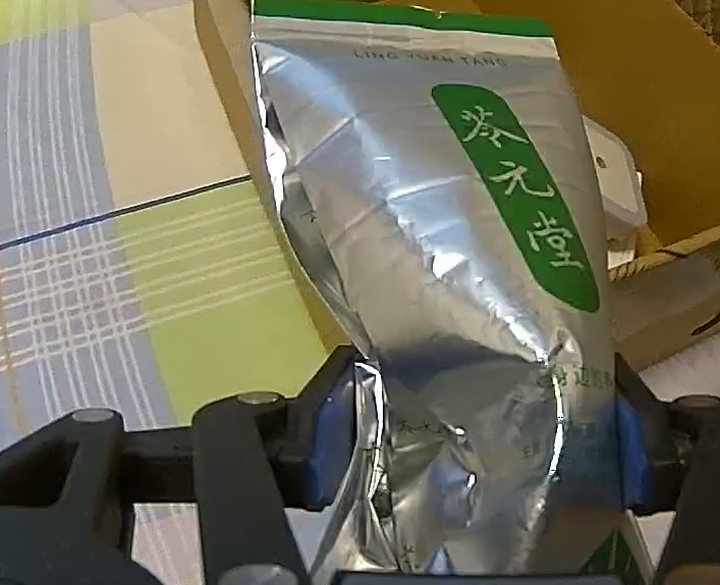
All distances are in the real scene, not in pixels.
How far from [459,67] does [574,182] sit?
37 mm

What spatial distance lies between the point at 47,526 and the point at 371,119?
9.9 cm

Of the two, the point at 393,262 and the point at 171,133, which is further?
the point at 171,133

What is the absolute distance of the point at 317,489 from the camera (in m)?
0.102

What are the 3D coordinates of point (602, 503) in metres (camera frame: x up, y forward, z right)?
(-0.036, 0.119, 0.039)

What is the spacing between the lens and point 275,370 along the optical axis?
37.8 centimetres

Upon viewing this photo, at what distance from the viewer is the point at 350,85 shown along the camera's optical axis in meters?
0.150

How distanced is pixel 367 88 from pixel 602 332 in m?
0.067

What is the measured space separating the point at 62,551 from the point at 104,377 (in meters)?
0.314

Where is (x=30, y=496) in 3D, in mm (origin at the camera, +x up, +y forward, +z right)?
(-27, 88, -42)

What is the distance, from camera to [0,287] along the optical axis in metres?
0.387

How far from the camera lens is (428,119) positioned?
0.480 feet

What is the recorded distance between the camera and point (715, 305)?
13.59 inches

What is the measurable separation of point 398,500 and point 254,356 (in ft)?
0.851

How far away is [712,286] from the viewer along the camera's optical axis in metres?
0.317

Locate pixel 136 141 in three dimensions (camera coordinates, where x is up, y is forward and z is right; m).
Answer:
(0.089, 0.450, -0.140)

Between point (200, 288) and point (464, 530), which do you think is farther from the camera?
point (200, 288)

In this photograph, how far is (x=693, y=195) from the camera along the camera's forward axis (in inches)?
15.37

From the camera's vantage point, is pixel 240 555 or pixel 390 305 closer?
pixel 240 555

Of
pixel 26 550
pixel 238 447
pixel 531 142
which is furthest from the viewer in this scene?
pixel 531 142

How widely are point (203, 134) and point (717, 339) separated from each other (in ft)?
1.085

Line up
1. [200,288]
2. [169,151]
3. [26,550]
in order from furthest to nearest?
[169,151] > [200,288] > [26,550]

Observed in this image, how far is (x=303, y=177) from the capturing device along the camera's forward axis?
145mm
